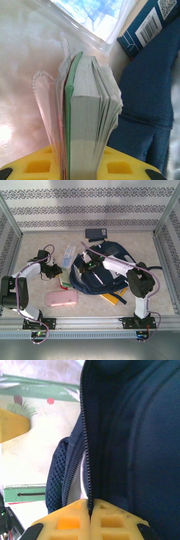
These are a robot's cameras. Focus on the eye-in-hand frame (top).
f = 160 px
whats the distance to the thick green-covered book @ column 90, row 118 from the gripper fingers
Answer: 51 mm
